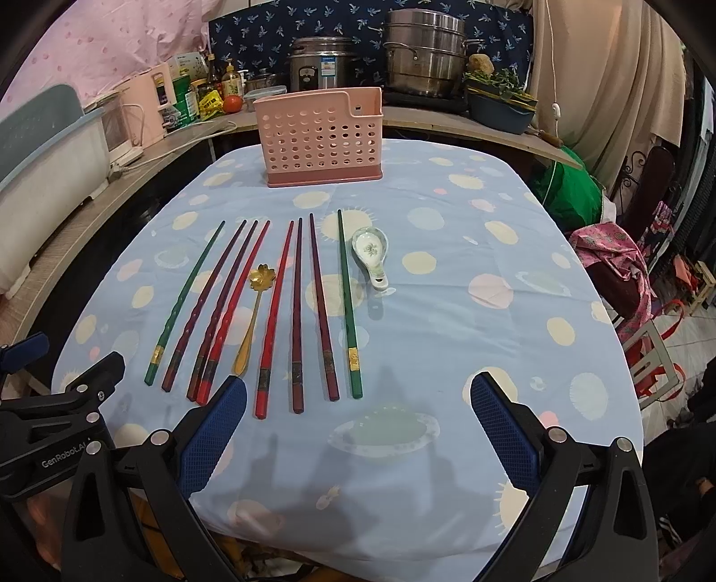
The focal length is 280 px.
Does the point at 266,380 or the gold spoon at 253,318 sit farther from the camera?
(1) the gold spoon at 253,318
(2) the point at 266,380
1
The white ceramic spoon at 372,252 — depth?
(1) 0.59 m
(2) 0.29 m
2
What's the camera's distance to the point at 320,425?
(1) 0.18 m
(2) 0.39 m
1
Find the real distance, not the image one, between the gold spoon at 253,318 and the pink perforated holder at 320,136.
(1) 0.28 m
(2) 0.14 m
1
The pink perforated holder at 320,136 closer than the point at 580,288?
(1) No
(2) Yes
1
